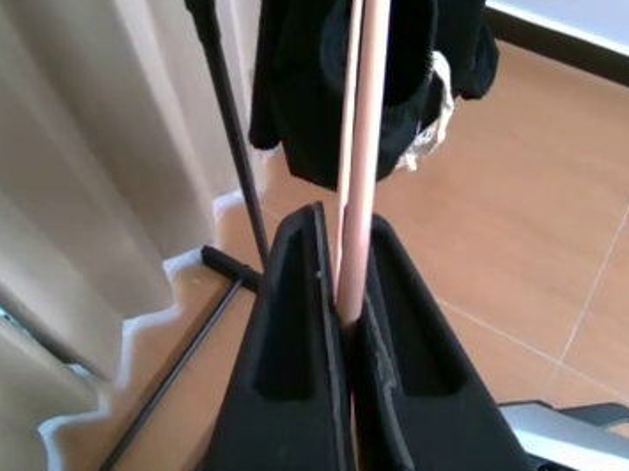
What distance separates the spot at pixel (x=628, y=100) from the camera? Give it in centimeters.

Seen from the camera, the spot at pixel (x=628, y=100) lies at a depth of 156.5cm.

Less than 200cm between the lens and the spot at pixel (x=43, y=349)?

Yes.

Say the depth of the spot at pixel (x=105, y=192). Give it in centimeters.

The camera is separated from the spot at pixel (x=105, y=192) by 100.9cm.

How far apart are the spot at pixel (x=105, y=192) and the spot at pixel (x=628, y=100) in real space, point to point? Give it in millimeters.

Between the spot at pixel (x=105, y=192) and the spot at pixel (x=628, y=100), the distance is 1350mm.

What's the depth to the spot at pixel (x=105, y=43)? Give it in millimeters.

Measured from the camera, the spot at pixel (x=105, y=43) is 813mm away.

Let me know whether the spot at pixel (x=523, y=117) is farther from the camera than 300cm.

No.

